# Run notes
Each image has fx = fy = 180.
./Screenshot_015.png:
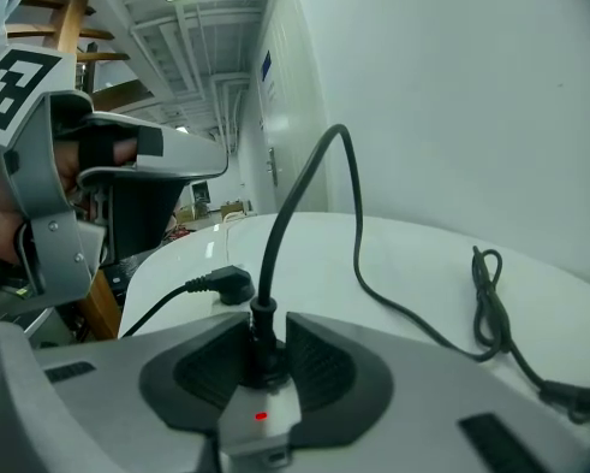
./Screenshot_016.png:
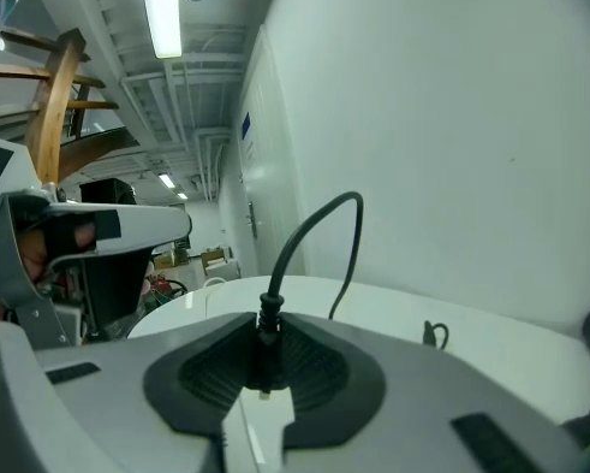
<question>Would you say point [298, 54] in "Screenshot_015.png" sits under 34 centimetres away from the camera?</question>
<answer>No.</answer>
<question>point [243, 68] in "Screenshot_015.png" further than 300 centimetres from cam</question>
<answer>No.</answer>
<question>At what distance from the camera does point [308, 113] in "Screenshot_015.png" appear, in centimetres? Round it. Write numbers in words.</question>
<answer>Eighty-six centimetres.</answer>
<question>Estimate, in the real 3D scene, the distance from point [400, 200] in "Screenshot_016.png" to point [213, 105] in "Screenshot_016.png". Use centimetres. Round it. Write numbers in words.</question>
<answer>Two hundred three centimetres.</answer>
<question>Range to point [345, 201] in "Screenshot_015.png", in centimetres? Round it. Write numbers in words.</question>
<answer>Sixty-nine centimetres.</answer>
